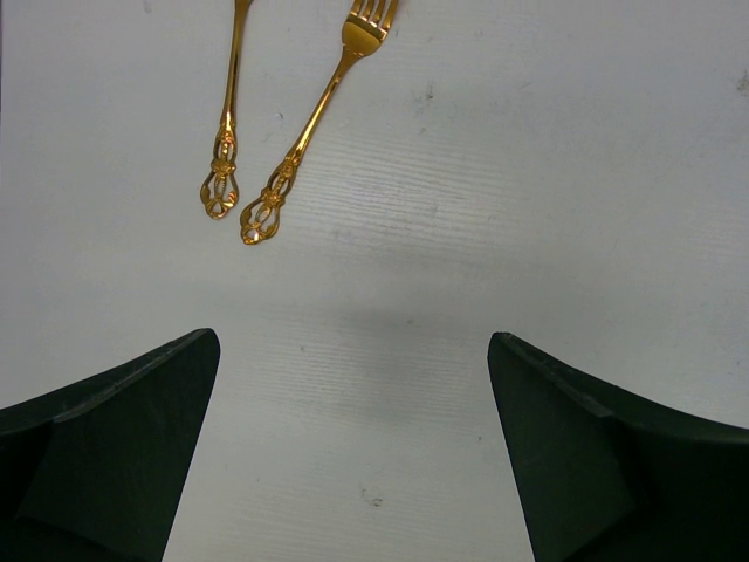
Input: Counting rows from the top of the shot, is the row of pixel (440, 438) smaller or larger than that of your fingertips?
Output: Larger.
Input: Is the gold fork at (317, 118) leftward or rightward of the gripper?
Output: Left.
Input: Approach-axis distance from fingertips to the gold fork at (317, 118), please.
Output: 18.6 cm.
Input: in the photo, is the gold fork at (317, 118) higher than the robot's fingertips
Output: Yes.
